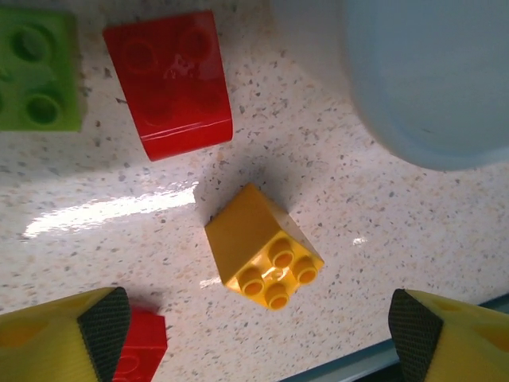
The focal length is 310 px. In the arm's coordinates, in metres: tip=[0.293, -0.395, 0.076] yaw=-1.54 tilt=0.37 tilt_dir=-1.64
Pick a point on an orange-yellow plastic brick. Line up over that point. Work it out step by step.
Orange-yellow plastic brick: pixel (264, 256)
Spot straight below the gripper: (211, 204)
Error right in the image ≈ 0.011 m
Error up in the image ≈ -0.003 m
Image right, in the arm's axes = (cos(yaw), sin(yaw)) = (cos(-1.54), sin(-1.54)) = (0.031, -1.000)
Image up, in the arm's axes = (-sin(yaw), cos(yaw)) = (1.000, 0.031)
Move = error right * image right + error up * image up = 0.011 * (0.031, -1.000) + (-0.003) * (1.000, 0.031) = (-0.003, -0.011) m
Goal = tip + move = (0.293, -0.395) + (-0.003, -0.011) = (0.290, -0.406) m
Distance to move = sqrt((-0.003)^2 + (-0.011)^2) = 0.011 m
Lined up before the move (within 0.02 m)? 0.011 < 0.02, so yes
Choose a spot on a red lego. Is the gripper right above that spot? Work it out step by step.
Red lego: pixel (167, 59)
Spot straight below the gripper: (211, 204)
Error right in the image ≈ -0.013 m
Error up in the image ≈ 0.064 m
Image right, in the arm's axes = (cos(yaw), sin(yaw)) = (cos(-1.54), sin(-1.54)) = (0.031, -1.000)
Image up, in the arm's axes = (-sin(yaw), cos(yaw)) = (1.000, 0.031)
Move = error right * image right + error up * image up = -0.013 * (0.031, -1.000) + 0.064 * (1.000, 0.031) = (0.064, 0.015) m
Goal = tip + move = (0.293, -0.395) + (0.064, 0.015) = (0.357, -0.380) m
Distance to move = sqrt(0.064^2 + 0.015^2) = 0.066 m
Lined up (within 0.02 m)? 0.066 >= 0.02, so no
